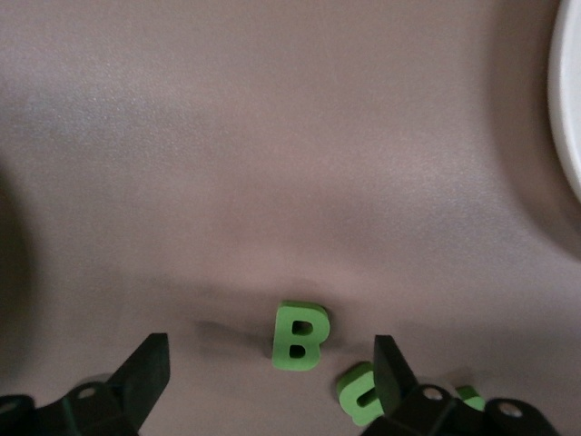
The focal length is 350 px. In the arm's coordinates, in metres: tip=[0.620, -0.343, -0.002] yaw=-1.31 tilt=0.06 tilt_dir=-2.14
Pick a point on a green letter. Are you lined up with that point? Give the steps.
Green letter: pixel (301, 329)
Spot straight below the gripper: (271, 355)
Gap right in the image ≈ 0.014 m
Gap up in the image ≈ 0.012 m
Image right, in the arm's axes = (cos(yaw), sin(yaw)) = (cos(-1.31), sin(-1.31)) = (0.258, -0.966)
Image up, in the arm's axes = (-sin(yaw), cos(yaw)) = (0.966, 0.258)
Move = gap right × image right + gap up × image up = 0.014 × (0.258, -0.966) + 0.012 × (0.966, 0.258) = (0.015, -0.010) m
Target = tip + move = (0.620, -0.343) + (0.015, -0.010) = (0.635, -0.353) m
Length of the move = √(0.015² + (-0.010)²) = 0.018 m
Lined up (within 0.02 m)? 0.018 < 0.02, so yes
